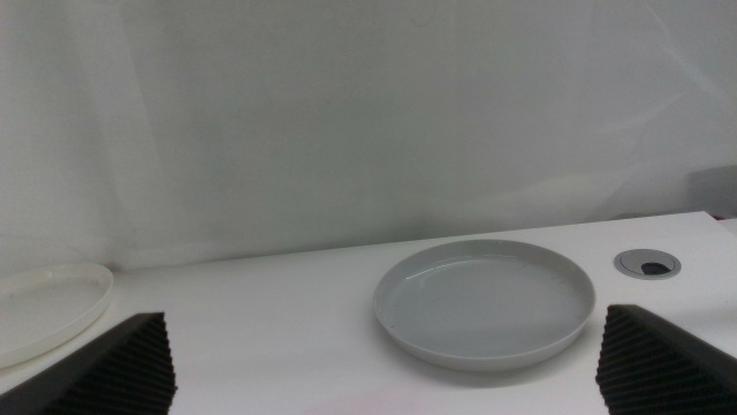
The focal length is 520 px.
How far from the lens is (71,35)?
0.529 m

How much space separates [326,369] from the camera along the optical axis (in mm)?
416

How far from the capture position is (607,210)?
622 millimetres

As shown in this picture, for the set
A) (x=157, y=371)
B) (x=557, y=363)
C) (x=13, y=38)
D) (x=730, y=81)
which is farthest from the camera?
(x=730, y=81)

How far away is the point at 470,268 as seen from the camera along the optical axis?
518mm

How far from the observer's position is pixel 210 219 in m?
0.616

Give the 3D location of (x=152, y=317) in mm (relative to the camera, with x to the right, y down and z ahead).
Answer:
(-44, 23, 107)

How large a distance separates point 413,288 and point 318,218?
0.167 metres

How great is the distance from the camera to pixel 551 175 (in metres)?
0.601

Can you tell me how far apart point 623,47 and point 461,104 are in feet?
0.580

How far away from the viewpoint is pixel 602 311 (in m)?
0.434

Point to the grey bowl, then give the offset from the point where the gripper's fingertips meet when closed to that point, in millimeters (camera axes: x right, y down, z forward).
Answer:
[486,302], offset (98, 54, 344)

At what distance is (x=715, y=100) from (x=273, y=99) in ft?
1.590

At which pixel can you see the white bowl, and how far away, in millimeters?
(46, 304), 593 millimeters

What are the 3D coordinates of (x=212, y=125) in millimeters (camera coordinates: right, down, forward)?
(-170, -88, 569)

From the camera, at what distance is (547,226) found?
0.627m

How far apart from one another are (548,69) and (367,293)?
0.988 feet

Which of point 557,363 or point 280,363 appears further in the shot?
point 280,363

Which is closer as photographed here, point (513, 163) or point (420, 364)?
point (420, 364)
